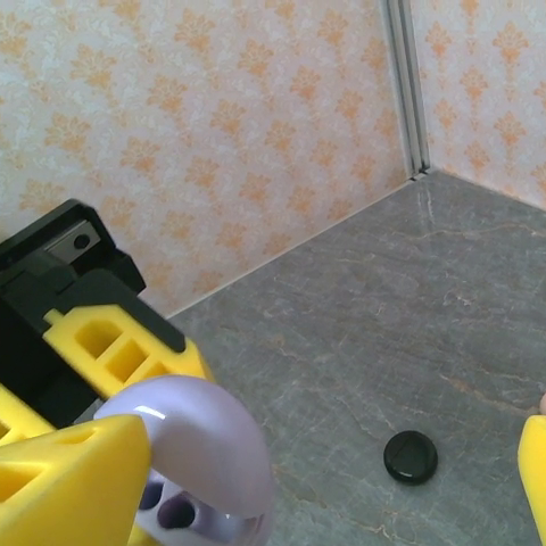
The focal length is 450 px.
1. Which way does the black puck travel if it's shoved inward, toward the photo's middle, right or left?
left
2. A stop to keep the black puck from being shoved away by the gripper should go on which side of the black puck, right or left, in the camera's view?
right
